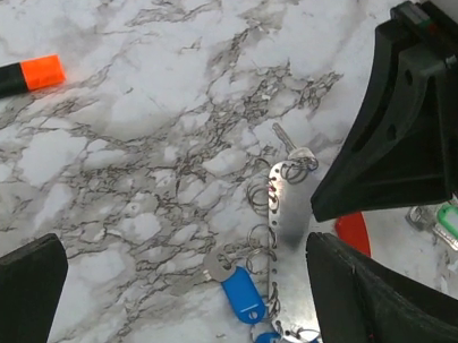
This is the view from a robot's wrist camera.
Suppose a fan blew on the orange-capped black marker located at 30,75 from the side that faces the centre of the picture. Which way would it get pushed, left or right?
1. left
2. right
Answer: 1
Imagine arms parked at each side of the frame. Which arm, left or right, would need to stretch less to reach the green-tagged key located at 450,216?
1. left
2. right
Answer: 2
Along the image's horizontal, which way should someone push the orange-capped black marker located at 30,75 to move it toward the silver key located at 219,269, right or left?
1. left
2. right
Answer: 2
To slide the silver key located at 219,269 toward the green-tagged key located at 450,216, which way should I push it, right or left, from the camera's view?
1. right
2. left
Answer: 1
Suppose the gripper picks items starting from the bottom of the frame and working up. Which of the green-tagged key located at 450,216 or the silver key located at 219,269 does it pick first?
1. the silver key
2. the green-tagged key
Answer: 1
